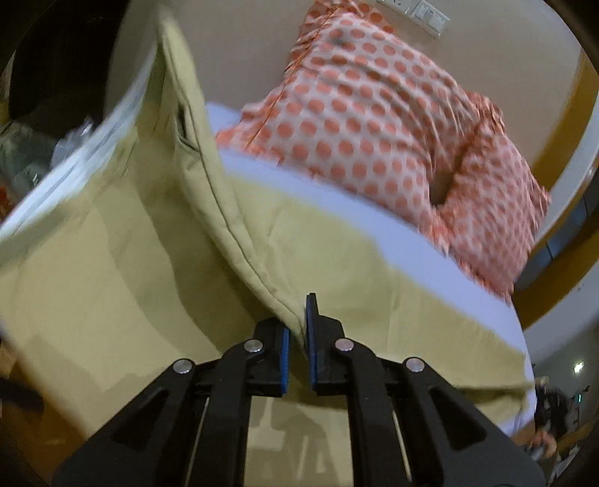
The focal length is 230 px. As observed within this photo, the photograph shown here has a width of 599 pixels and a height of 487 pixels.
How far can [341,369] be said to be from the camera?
0.068m

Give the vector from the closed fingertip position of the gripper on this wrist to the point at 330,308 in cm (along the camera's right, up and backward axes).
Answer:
(2.6, -1.6, -5.0)

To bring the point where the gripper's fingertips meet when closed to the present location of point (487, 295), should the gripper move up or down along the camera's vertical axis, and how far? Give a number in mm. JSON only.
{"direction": "down", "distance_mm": 99}

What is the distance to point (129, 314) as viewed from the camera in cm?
10.1

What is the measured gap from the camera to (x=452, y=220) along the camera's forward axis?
471 mm

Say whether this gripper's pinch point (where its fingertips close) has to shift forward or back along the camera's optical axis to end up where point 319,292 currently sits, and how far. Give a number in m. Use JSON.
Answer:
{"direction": "forward", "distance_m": 0.054}

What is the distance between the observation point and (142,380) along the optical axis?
87 mm

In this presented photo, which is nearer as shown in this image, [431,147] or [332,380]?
[332,380]

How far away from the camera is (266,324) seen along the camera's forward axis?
3.71 inches

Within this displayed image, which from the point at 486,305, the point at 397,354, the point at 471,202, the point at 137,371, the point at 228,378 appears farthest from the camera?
the point at 471,202

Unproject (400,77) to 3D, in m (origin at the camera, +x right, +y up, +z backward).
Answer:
(0.200, 0.330, -0.328)

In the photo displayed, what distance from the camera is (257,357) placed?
0.237 feet

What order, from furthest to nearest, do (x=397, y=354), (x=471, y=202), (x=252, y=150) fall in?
(x=471, y=202)
(x=252, y=150)
(x=397, y=354)

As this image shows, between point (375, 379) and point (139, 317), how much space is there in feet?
0.403

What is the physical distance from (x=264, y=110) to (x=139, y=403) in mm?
429

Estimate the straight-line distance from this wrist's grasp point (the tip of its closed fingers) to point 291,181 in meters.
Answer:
0.249

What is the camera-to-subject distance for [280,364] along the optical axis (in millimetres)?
71

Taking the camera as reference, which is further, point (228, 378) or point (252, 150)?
point (252, 150)

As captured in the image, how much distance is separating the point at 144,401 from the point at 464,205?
0.632 meters

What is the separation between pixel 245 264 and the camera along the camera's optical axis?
9.3 cm

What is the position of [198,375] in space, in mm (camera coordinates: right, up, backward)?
(-34, -44, -64)

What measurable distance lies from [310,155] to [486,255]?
0.484m

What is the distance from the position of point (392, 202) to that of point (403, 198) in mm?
26

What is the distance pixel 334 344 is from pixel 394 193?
0.382 meters

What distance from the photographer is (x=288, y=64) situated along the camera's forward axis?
1.356 feet

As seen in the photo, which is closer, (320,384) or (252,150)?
(320,384)

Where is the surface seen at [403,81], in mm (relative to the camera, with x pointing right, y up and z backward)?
(206, 322, -330)
